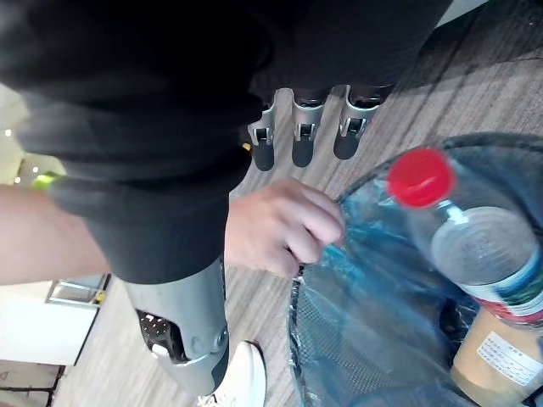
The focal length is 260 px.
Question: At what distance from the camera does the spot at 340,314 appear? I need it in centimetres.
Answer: That's 27.4 cm.

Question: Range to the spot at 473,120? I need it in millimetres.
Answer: It's 386 mm away.

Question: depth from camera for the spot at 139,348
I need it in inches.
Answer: 49.0 in, roughly.

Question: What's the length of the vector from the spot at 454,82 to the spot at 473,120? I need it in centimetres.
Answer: Around 8.8 cm.

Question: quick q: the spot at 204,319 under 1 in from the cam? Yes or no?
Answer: No

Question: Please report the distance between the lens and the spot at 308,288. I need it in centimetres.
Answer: Somewhere near 27.3 cm.

